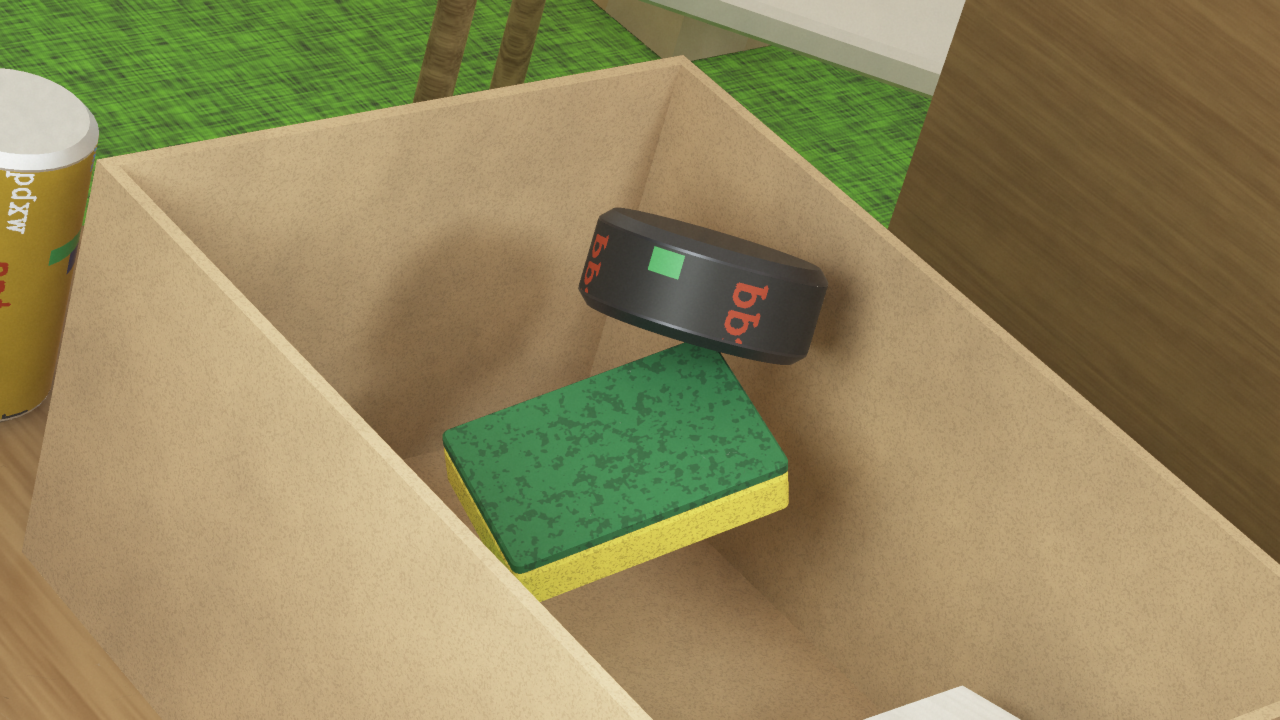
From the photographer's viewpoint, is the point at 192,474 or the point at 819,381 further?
the point at 819,381

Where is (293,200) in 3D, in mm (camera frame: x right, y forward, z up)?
(-122, 1256, 56)

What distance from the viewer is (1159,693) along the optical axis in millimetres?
1215

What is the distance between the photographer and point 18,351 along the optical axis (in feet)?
4.334

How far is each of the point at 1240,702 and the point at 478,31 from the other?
88.52 inches

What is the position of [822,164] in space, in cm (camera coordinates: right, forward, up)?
(17.0, 332.0, 18.3)

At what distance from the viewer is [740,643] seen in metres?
1.340

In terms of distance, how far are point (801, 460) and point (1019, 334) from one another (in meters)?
0.498

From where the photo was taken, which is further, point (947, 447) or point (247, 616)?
point (947, 447)

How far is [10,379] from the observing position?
1327 mm

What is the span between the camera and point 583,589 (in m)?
1.343

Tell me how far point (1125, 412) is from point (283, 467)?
0.723m

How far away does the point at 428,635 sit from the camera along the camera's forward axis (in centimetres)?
109.3

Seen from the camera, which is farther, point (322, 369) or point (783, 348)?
point (322, 369)

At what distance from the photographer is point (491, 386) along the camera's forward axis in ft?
4.561

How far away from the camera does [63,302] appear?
4.365ft

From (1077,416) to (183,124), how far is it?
6.469 feet

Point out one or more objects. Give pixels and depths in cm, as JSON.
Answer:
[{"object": "sponge", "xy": [616, 469], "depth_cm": 123.2}]
